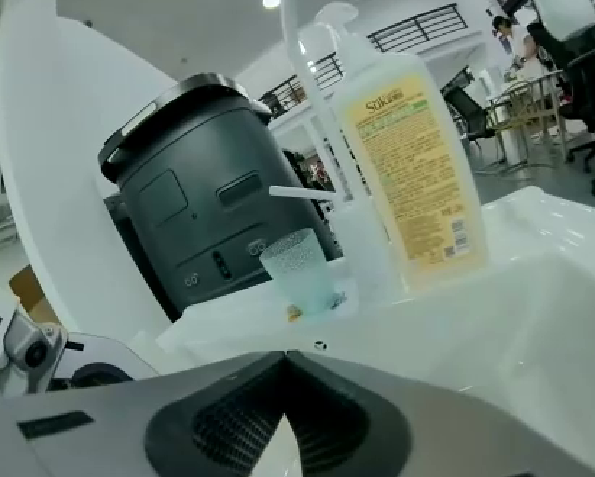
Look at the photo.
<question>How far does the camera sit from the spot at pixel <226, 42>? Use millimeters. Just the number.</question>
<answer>3815</answer>
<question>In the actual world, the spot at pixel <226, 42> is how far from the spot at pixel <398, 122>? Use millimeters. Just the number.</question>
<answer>5864</answer>
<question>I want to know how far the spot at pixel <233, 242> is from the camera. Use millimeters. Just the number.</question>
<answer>574</answer>
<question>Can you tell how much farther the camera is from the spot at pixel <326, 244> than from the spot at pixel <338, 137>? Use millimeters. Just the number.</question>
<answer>438</answer>
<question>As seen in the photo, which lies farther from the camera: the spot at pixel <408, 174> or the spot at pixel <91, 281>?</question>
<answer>spot at pixel <91, 281></answer>
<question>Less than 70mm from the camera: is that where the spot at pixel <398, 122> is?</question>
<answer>nope</answer>
